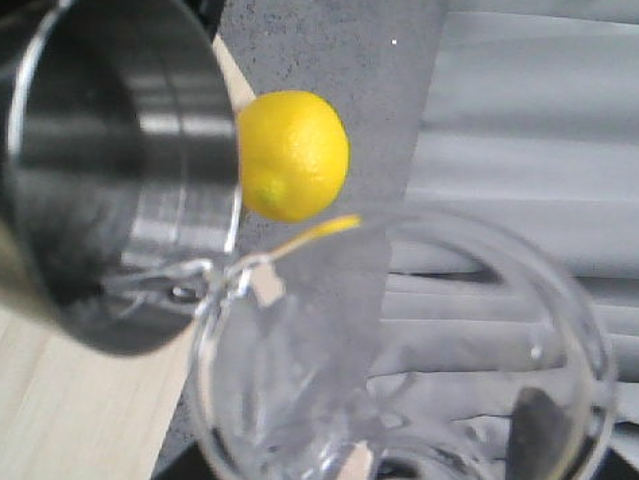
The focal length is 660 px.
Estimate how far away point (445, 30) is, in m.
0.85
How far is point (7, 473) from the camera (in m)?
0.25
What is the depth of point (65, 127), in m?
0.09
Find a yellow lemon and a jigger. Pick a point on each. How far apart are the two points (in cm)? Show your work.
Yellow lemon: pixel (291, 155), depth ≈ 32.6 cm
Jigger: pixel (99, 153), depth ≈ 9.1 cm
Difference across the image ≈ 3.8 cm
Depth difference = 32.6 - 9.1 = 23.5 cm
Straight-line distance = sqrt(difference across the image^2 + depth difference^2) = sqrt(3.8^2 + 23.5^2) = 23.8 cm
